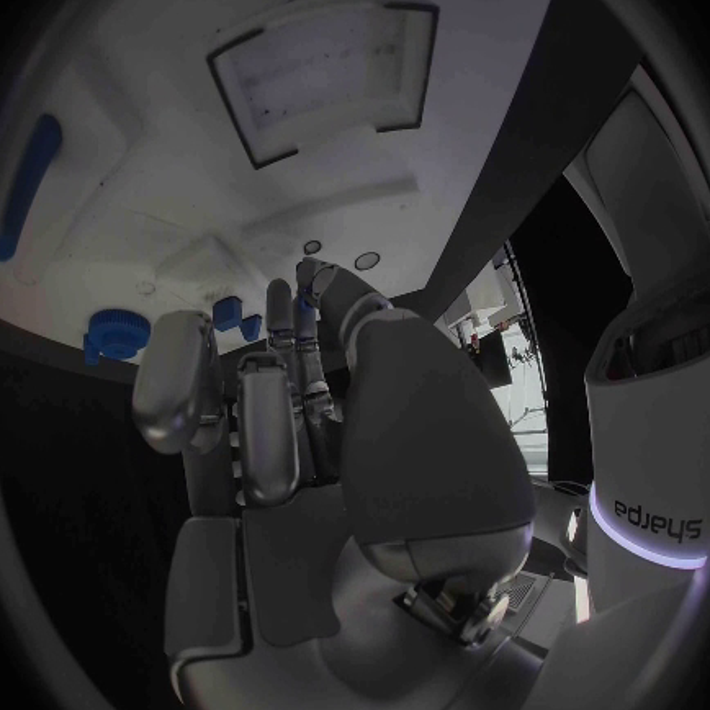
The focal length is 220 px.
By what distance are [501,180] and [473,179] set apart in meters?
0.030

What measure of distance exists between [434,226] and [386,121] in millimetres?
112

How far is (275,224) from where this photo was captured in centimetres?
11.6

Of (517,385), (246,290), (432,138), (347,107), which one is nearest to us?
(347,107)

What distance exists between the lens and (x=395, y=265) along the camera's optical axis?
0.201 meters

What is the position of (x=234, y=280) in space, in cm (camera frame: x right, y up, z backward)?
(-9.0, 4.4, -14.6)

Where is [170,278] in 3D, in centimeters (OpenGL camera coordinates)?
(-12.5, 4.1, -11.6)

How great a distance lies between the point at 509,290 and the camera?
221.7cm

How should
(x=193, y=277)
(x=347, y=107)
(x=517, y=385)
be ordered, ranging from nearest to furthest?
1. (x=347, y=107)
2. (x=193, y=277)
3. (x=517, y=385)

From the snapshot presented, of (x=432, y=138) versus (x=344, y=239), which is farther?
(x=344, y=239)

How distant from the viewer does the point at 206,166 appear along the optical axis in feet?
0.230

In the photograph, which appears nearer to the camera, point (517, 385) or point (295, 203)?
point (295, 203)

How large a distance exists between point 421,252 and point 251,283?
0.152m

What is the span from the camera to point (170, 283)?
4.69 inches

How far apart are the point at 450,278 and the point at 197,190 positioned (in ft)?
0.939

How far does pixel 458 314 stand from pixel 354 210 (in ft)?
5.266

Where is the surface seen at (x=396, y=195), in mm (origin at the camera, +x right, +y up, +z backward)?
(25, 78, -119)

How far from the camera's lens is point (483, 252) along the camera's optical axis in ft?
0.747

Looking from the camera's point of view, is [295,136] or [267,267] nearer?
[295,136]

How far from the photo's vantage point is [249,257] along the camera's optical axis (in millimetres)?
132

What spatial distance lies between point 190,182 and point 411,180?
119mm

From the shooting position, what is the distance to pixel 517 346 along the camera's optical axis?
9.464 feet

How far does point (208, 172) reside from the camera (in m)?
0.073
